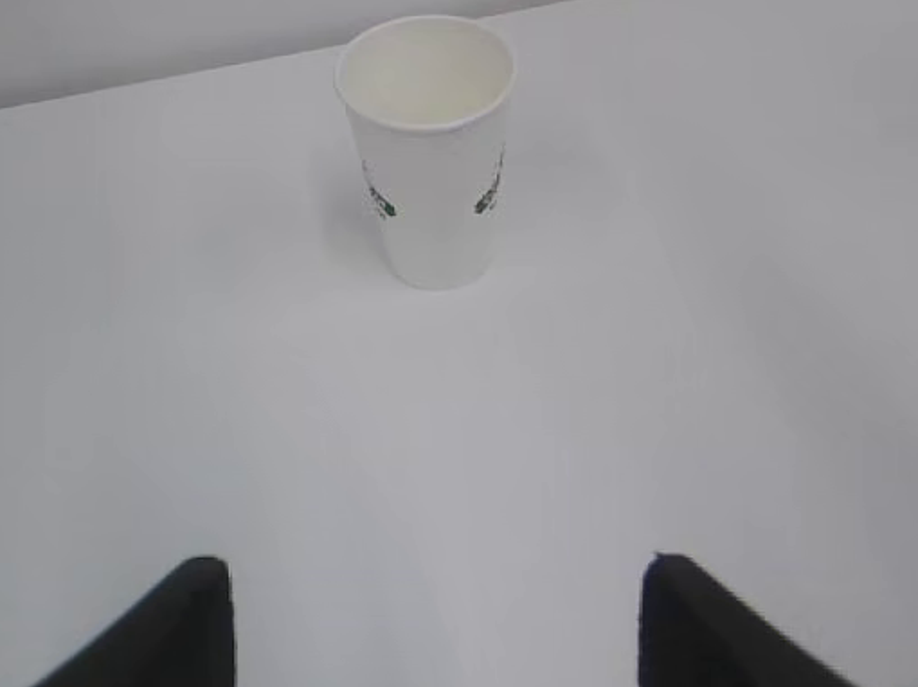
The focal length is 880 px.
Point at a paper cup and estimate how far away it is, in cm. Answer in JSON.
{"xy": [422, 81], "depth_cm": 45.7}
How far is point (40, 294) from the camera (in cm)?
50.4
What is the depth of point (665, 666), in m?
0.105
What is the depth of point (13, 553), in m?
0.402
